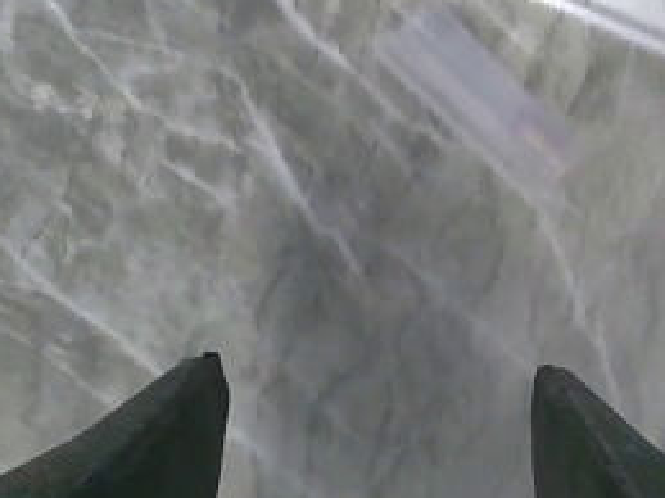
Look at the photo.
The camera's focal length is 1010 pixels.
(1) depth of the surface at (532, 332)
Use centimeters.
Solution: 20.1
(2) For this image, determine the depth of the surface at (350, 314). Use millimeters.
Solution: 199
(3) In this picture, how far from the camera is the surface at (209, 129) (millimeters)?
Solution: 187
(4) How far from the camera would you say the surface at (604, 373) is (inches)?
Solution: 8.1
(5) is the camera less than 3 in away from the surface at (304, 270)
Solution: nope
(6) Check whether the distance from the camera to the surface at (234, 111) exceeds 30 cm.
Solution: nope
